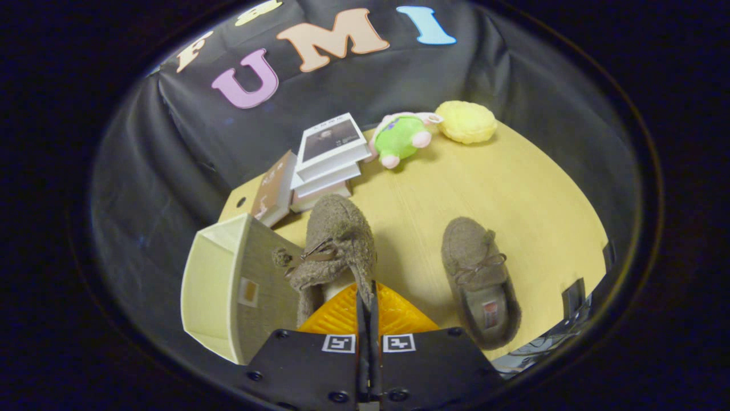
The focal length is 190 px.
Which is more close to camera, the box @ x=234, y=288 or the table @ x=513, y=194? The box
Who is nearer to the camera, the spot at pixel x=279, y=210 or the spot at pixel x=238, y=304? The spot at pixel x=238, y=304
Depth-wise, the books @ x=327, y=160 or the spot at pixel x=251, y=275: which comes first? The spot at pixel x=251, y=275
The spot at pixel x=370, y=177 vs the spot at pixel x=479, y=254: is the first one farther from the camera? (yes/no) Yes
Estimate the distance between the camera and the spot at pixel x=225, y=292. 11.0 inches
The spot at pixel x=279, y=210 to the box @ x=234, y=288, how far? 10.4 inches
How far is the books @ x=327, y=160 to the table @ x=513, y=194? 15.7 inches
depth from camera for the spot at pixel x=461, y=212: 12.7 inches
